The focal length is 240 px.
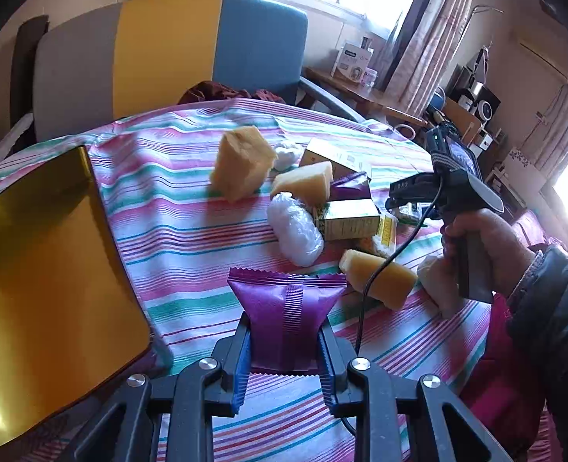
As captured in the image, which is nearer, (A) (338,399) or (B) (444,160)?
(A) (338,399)

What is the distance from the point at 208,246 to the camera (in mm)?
220

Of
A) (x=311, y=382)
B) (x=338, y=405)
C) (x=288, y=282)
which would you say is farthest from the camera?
(x=311, y=382)

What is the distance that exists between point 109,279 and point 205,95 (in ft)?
1.888

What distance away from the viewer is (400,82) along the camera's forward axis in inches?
48.68

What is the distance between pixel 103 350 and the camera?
0.424 ft

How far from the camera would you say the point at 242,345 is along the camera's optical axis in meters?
0.084

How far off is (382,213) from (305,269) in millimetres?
144

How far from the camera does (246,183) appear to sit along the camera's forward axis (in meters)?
0.251

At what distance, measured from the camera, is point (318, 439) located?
0.123 m

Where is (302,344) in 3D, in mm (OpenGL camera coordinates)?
(8, -48, -94)

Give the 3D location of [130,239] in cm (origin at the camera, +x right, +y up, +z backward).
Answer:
(-14.8, -0.5, -19.8)

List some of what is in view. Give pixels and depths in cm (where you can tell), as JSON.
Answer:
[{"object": "purple foil snack packet", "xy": [285, 318], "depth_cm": 9.7}, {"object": "shiny gold tray", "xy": [43, 286]}]

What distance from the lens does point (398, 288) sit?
0.198 metres

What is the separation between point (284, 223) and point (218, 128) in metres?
0.260

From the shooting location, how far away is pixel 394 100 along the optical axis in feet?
4.140

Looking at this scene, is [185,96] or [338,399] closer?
[338,399]

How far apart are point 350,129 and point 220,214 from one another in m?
0.458
